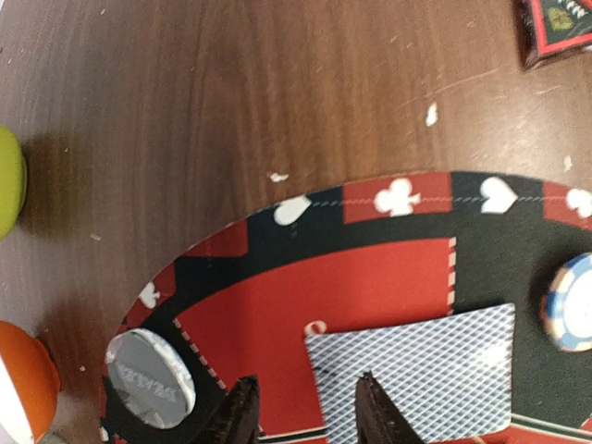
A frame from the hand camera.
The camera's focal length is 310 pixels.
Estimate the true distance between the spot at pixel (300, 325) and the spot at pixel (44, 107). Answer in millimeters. Just about 254 millimeters.
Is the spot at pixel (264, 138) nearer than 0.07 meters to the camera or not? no
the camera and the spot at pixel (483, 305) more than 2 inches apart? yes
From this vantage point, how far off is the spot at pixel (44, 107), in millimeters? The camera is 176 millimeters from the spot at pixel (44, 107).
